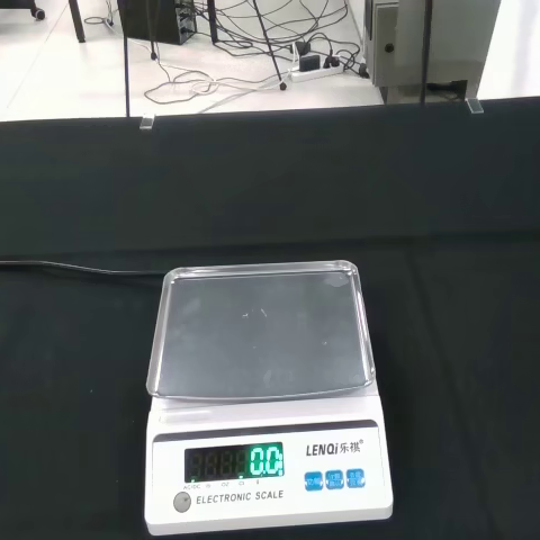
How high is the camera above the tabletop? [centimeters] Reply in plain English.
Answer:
The camera is at 49.7 centimeters.
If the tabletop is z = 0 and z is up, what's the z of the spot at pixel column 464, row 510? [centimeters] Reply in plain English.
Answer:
It's 0.0 centimeters up.
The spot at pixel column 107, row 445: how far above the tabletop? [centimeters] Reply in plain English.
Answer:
Its height is 0.0 centimeters.
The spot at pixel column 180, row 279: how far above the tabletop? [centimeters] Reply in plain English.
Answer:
It's 6.8 centimeters up.
